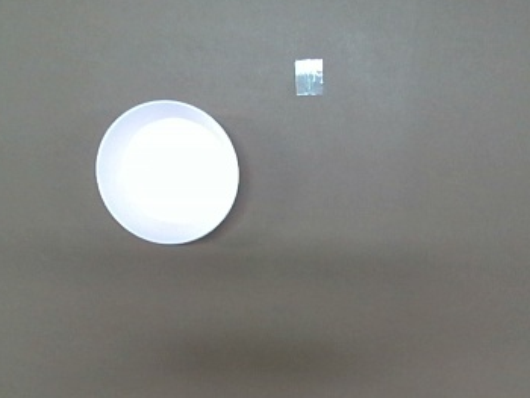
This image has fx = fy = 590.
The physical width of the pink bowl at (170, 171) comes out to 12.8 centimetres.
